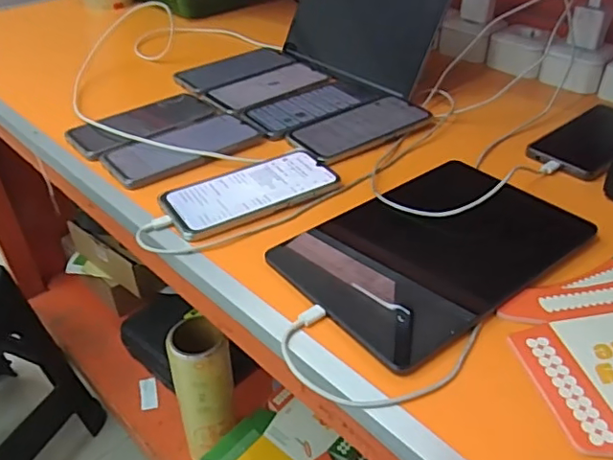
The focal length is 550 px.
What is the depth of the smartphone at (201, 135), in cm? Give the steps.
Edges: (111, 174), (251, 127)
Actual size across the view ≈ 16.8 cm
Size in pixels = sqrt((251 - 111)^2 + (174 - 127)^2) = 148 px
Distance from the camera = focal length * actual size / size in pixels = 550 * 16.8 / 148 = 62.4 cm
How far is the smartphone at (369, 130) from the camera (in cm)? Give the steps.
Edges: (307, 150), (421, 107)
Actual size across the view ≈ 14.6 cm
Size in pixels = sqrt((421 - 307)^2 + (150 - 107)^2) = 122 px
Distance from the camera = focal length * actual size / size in pixels = 550 * 14.6 / 122 = 65.8 cm
